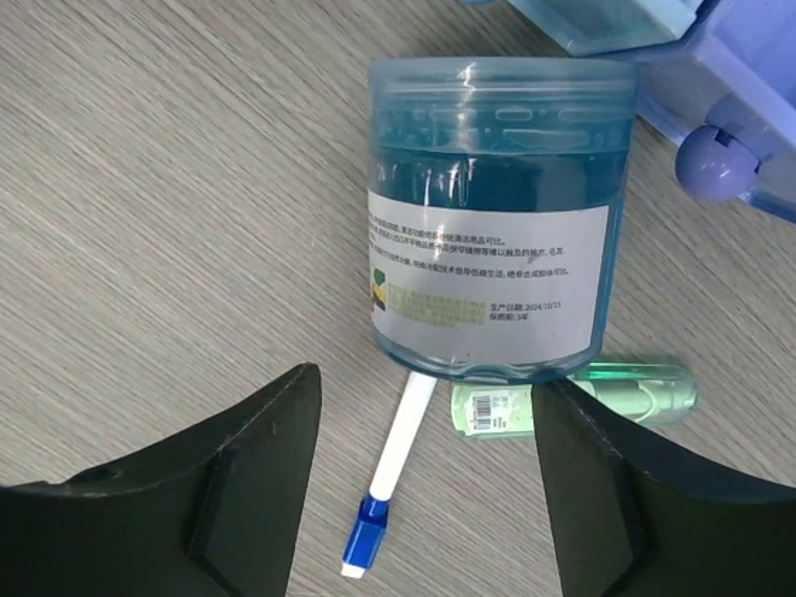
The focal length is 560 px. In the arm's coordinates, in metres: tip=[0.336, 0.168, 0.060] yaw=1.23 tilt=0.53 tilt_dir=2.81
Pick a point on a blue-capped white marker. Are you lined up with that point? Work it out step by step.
Blue-capped white marker: pixel (389, 474)
Going straight down, the gripper lands at: (426, 317)
Gap right in the image: about -0.014 m
Gap up in the image: about -0.060 m
Image right, in the arm's axes = (cos(yaw), sin(yaw)) = (cos(1.23), sin(1.23)) = (0.334, 0.942)
Image up, in the arm's axes = (-sin(yaw), cos(yaw)) = (-0.942, 0.334)
Move = gap right * image right + gap up * image up = -0.014 * (0.334, 0.942) + (-0.060) * (-0.942, 0.334) = (0.052, -0.033) m
New position = tip + move = (0.336, 0.168) + (0.052, -0.033) = (0.388, 0.135) m
Distance to move = sqrt(0.052^2 + (-0.033)^2) = 0.062 m
Lined up (within 0.02 m)? 0.062 >= 0.02, so no
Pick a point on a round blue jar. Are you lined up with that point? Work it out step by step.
Round blue jar: pixel (491, 219)
Going straight down, the gripper lands at: (426, 317)
Gap right in the image: about 0.016 m
Gap up in the image: about 0.046 m
Image right, in the arm's axes = (cos(yaw), sin(yaw)) = (cos(1.23), sin(1.23)) = (0.334, 0.942)
Image up, in the arm's axes = (-sin(yaw), cos(yaw)) = (-0.942, 0.334)
Move = gap right * image right + gap up * image up = 0.016 * (0.334, 0.942) + 0.046 * (-0.942, 0.334) = (-0.038, 0.030) m
New position = tip + move = (0.336, 0.168) + (-0.038, 0.030) = (0.298, 0.198) m
Distance to move = sqrt((-0.038)^2 + 0.030^2) = 0.048 m
Lined up (within 0.02 m)? 0.048 >= 0.02, so no
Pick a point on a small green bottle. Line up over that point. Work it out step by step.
Small green bottle: pixel (622, 397)
Going straight down, the gripper lands at: (426, 317)
Gap right in the image: about 0.067 m
Gap up in the image: about -0.024 m
Image right, in the arm's axes = (cos(yaw), sin(yaw)) = (cos(1.23), sin(1.23)) = (0.334, 0.942)
Image up, in the arm's axes = (-sin(yaw), cos(yaw)) = (-0.942, 0.334)
Move = gap right * image right + gap up * image up = 0.067 * (0.334, 0.942) + (-0.024) * (-0.942, 0.334) = (0.045, 0.055) m
New position = tip + move = (0.336, 0.168) + (0.045, 0.055) = (0.381, 0.223) m
Distance to move = sqrt(0.045^2 + 0.055^2) = 0.071 m
Already lined up (within 0.02 m)? 0.071 >= 0.02, so no
